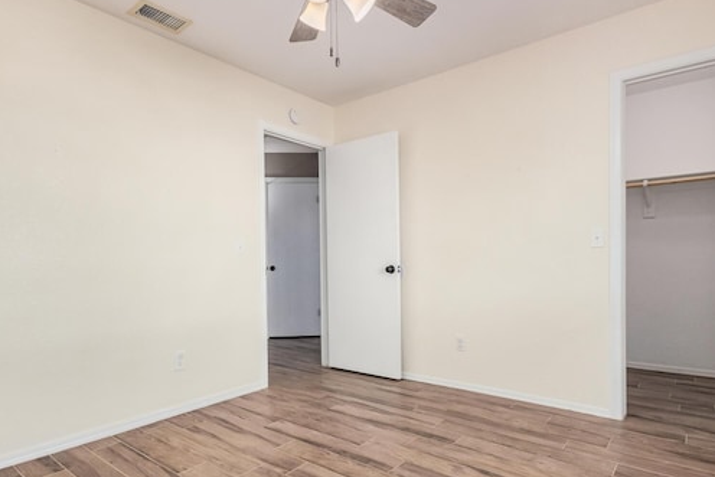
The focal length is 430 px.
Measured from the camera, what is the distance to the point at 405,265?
3727mm

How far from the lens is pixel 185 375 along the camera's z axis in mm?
2876

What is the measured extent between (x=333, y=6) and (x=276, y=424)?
257cm

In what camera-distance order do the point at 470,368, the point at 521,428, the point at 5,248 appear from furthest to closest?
the point at 470,368, the point at 521,428, the point at 5,248

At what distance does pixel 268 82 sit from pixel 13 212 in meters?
2.11

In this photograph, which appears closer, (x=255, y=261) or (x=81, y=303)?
(x=81, y=303)

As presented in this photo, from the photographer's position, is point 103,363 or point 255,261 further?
point 255,261

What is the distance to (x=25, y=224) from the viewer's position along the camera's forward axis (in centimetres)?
218

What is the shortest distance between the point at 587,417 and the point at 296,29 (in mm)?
2865

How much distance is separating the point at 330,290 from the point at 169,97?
2.14 meters

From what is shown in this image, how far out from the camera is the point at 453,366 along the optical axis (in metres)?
3.41

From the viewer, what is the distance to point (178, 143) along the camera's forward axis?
2913mm

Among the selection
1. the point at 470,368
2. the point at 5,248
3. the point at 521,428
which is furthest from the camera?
the point at 470,368

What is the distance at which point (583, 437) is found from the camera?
7.95 feet

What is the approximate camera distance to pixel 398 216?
369 cm

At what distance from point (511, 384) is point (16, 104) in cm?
352

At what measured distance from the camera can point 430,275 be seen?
3574mm

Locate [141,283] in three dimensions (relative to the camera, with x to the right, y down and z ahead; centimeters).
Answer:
(-138, 29, 266)

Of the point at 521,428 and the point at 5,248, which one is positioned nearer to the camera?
the point at 5,248

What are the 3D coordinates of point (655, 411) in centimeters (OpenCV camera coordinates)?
(196, 115, 284)

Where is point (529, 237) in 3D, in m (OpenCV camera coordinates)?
(1.22, -0.01, 3.07)

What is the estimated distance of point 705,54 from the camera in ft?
8.20

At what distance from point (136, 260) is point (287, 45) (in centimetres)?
177
